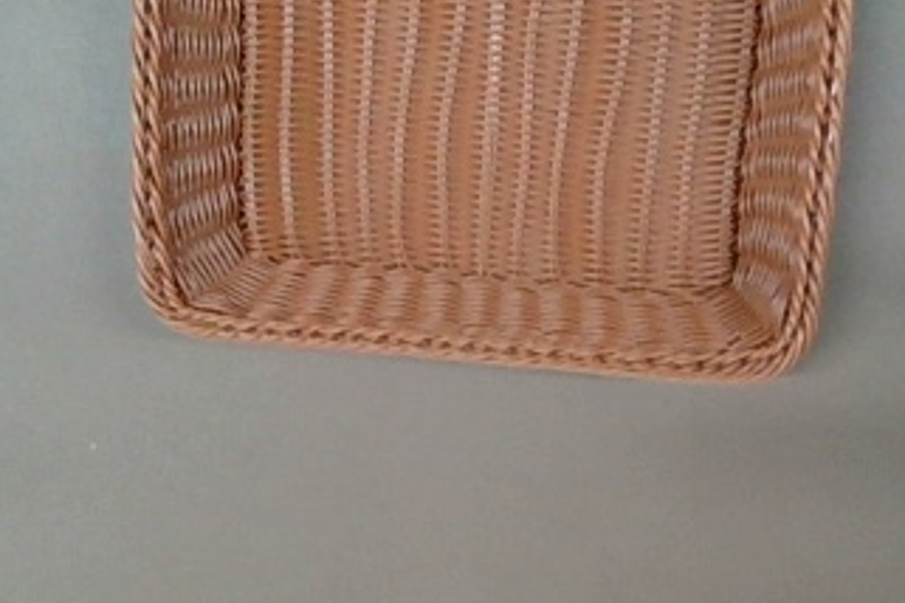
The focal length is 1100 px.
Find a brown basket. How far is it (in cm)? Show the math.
Position in the image: (483, 102)
Opposite edges: (135, 79), (838, 130)
Size in pixels = √((838 - 135)² + (130 - 79)²) = 705 px
Actual size ≈ 34.4 cm
Distance from the camera = focal length · actual size / size in pixels = 1100 · 34.4 / 705 = 53.7 cm
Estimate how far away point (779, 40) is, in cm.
55.7
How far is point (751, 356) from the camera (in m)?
0.549
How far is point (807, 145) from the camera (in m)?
0.531
